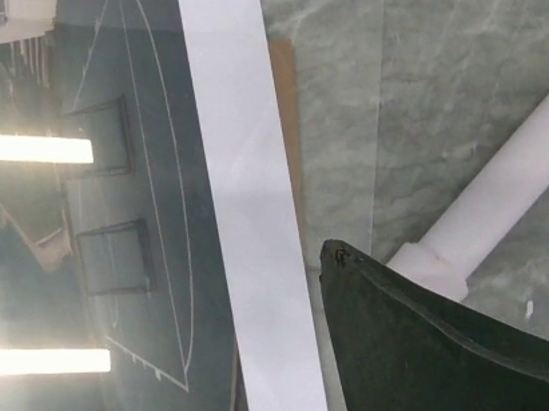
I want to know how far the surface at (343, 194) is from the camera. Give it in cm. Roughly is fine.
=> 29 cm
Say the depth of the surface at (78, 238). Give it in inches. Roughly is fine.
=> 10 in
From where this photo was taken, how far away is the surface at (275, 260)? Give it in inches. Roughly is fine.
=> 11 in
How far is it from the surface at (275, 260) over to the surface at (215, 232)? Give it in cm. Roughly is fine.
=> 3 cm
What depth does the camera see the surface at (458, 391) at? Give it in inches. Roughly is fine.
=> 3 in
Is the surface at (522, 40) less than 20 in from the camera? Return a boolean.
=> True
